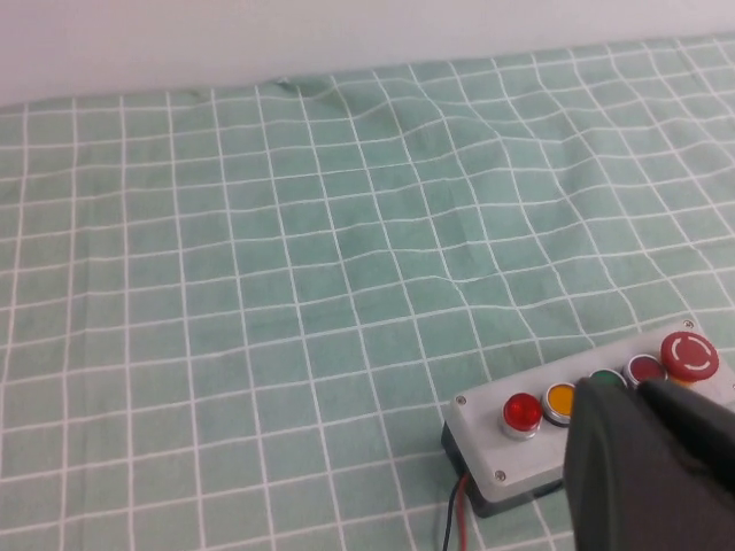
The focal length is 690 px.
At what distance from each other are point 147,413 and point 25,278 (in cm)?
18.4

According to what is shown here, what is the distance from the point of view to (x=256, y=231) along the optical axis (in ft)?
2.144

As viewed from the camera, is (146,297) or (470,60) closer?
(146,297)

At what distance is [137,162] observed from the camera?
707mm

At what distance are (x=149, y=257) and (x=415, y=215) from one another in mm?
250

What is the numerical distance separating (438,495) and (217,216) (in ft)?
1.086

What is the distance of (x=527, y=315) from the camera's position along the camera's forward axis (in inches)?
23.60

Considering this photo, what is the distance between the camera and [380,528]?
0.493 m

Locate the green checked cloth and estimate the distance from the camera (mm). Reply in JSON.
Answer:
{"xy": [287, 264], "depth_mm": 631}

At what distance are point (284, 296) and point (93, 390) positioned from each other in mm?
171

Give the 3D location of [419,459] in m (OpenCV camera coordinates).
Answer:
(0.045, 0.132, 0.523)

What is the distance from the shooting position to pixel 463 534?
490mm

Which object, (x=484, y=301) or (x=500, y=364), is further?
(x=484, y=301)

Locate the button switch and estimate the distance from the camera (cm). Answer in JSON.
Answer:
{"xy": [520, 413], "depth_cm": 45.7}

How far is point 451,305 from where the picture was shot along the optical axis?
604 millimetres

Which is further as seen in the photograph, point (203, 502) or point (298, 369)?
point (298, 369)

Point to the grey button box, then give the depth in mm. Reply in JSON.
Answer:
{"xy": [488, 441], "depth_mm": 463}

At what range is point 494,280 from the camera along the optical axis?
62.2cm

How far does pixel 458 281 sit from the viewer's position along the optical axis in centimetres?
62.1

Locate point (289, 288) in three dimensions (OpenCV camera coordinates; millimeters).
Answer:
(-62, 4, 615)
